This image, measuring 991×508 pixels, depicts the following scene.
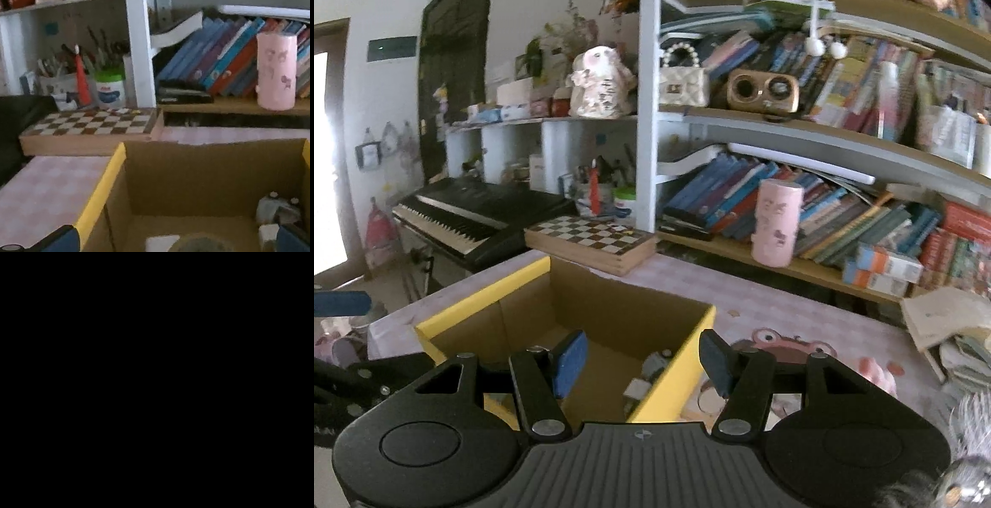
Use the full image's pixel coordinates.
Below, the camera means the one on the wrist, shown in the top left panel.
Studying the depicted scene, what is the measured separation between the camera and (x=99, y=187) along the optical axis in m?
0.331

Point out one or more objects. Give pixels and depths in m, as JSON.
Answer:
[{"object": "round grey disc", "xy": [200, 251], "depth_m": 0.299}]

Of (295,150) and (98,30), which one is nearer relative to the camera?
(295,150)

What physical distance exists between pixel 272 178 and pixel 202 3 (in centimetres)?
63.8

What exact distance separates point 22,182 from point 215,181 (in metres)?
0.361

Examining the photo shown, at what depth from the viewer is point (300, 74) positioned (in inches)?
29.32

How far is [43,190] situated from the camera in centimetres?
54.8

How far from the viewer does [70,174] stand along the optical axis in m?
0.598

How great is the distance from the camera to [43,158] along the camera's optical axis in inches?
25.98

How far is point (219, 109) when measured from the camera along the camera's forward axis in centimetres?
75.5

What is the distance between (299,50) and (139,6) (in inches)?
14.77

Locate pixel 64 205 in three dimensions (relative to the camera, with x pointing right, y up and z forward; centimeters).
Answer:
(-14.5, -12.3, 50.9)

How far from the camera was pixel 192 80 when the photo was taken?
2.643ft

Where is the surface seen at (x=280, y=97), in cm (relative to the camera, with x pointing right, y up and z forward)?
(26.9, 6.5, 68.9)

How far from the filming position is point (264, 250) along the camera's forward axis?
14.44 inches

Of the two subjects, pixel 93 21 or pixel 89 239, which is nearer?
pixel 89 239

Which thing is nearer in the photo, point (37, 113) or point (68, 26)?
point (37, 113)

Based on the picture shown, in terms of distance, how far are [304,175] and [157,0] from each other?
71.3cm
